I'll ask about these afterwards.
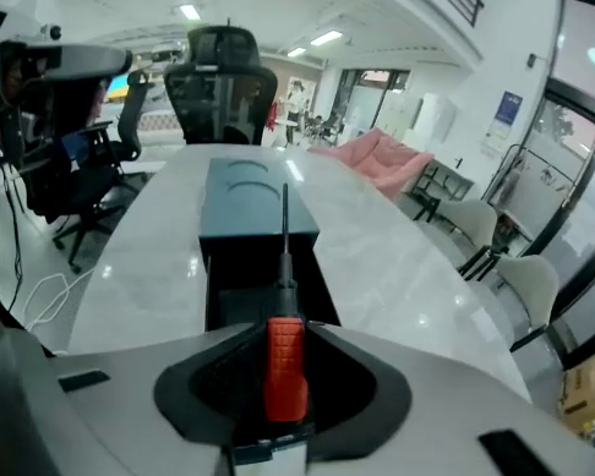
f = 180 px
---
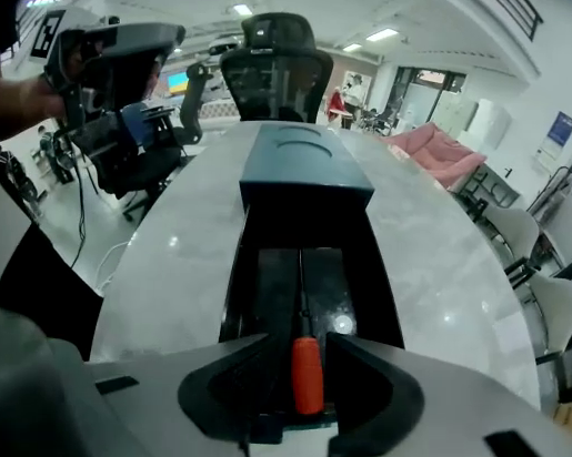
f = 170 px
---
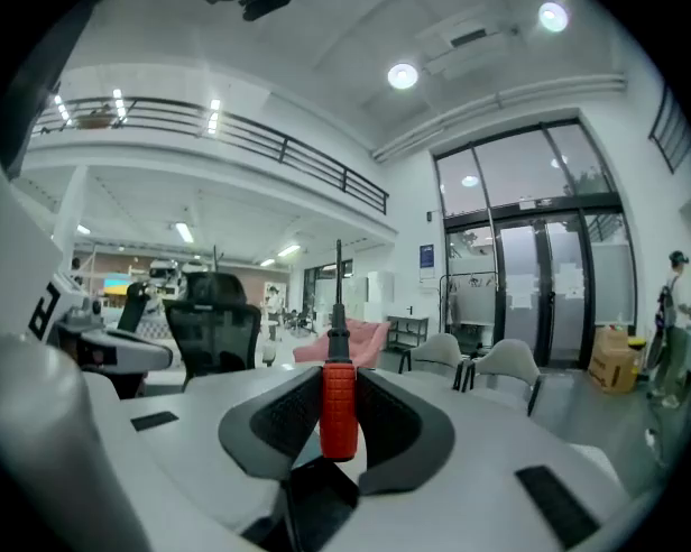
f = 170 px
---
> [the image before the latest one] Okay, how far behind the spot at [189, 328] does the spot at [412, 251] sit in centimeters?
Roughly 7.4 centimeters farther from the camera.
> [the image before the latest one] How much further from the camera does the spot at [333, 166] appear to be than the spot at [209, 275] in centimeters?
Approximately 3.1 centimeters.
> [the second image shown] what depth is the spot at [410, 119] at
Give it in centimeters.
Approximately 343.5 centimeters.
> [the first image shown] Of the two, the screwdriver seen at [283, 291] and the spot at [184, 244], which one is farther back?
It's the spot at [184, 244].
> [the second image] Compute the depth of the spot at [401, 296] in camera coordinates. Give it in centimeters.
Somewhere near 15.5 centimeters.
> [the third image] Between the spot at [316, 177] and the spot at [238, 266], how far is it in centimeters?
Roughly 400.8 centimeters.
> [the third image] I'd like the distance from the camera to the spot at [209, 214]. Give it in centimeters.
It's 270.8 centimeters away.
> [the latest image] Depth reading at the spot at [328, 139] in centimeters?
Depth: 306.8 centimeters.
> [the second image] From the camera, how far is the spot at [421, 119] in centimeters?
I'd say 312.0 centimeters.
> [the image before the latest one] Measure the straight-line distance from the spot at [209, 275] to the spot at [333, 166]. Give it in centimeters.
I'd say 19.0 centimeters.
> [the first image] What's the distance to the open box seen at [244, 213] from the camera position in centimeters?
Looks like 22.7 centimeters.
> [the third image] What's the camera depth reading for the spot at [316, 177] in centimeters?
Roughly 273.9 centimeters from the viewpoint.
